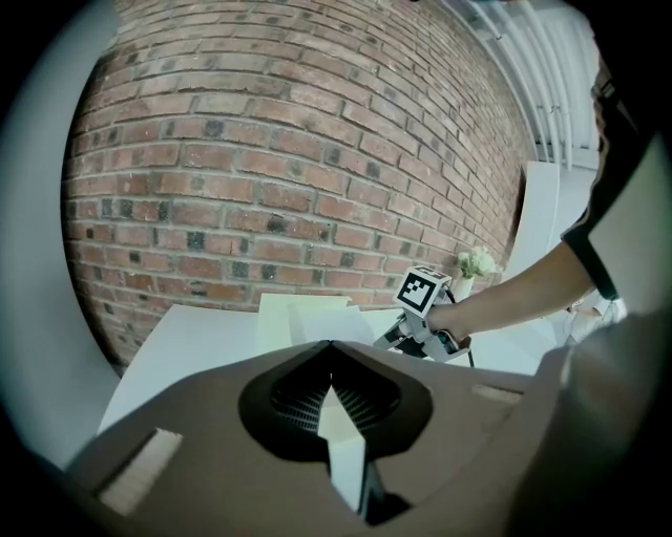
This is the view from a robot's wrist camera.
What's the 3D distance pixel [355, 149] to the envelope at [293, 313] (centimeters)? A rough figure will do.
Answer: 42 cm
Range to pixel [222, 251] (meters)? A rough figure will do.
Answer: 0.31 m
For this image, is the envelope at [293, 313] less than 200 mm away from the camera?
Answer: no
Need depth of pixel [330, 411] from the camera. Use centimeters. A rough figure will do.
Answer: 19 cm
